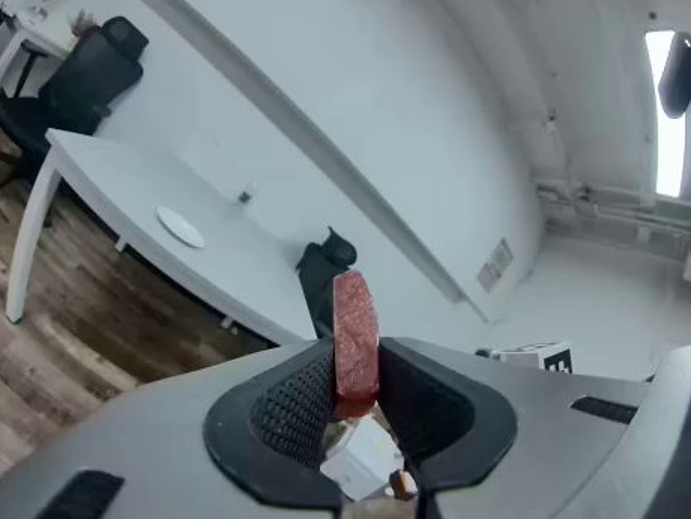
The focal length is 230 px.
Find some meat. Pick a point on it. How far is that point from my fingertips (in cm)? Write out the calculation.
Where the fingertips would meet: pixel (365, 334), depth ≈ 11.0 cm
Meat: pixel (353, 339), depth ≈ 10.1 cm
Ahead = object depth − fingertip depth = 10.1 − 11.0 = -0.9 cm
Right of the fingertips ≈ -0.6 cm
Down from the fingertips ≈ -0.2 cm
Distance = √(ahead² + right² + down²) = √((-0.9)² + (-0.6)² + (-0.2)²) = 1.1 cm
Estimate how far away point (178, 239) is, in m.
0.53
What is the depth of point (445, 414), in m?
0.06
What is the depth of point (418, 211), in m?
1.71
